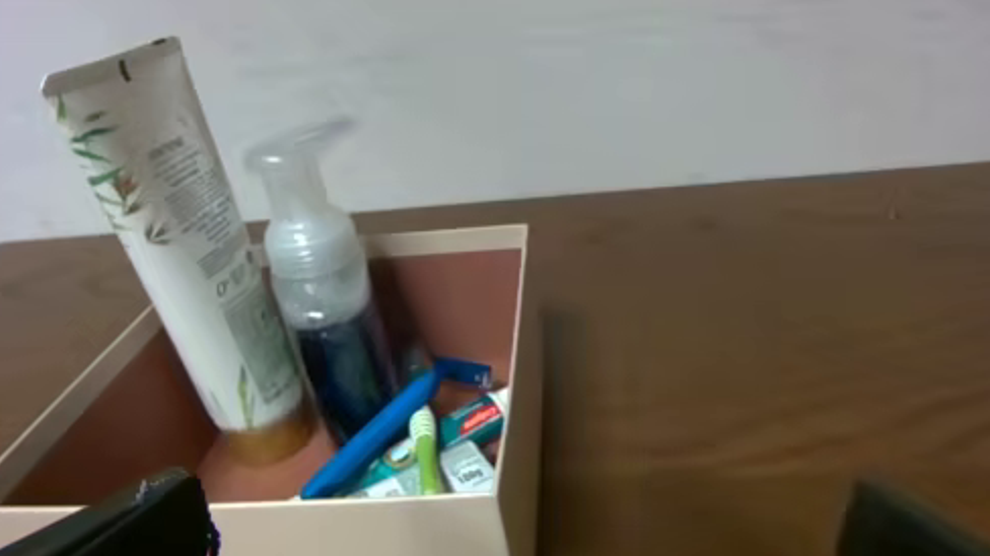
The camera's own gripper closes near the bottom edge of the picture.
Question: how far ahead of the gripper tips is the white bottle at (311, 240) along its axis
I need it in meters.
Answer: 0.200 meters

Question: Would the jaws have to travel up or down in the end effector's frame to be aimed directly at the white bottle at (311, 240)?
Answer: down

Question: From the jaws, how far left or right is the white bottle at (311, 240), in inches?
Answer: 3.6 inches left

